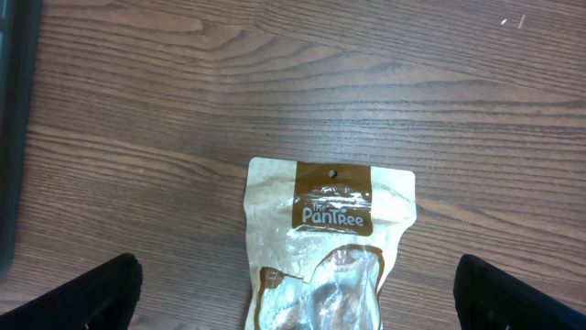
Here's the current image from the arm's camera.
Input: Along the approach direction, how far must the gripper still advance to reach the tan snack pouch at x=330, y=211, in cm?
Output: 14.5 centimetres.
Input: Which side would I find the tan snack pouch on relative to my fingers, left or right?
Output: Right.
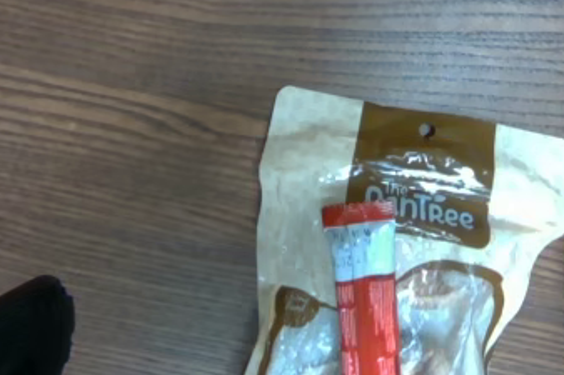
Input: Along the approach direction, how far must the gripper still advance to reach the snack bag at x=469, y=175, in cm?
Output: 15.5 centimetres.
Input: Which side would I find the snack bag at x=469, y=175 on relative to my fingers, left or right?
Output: Right.
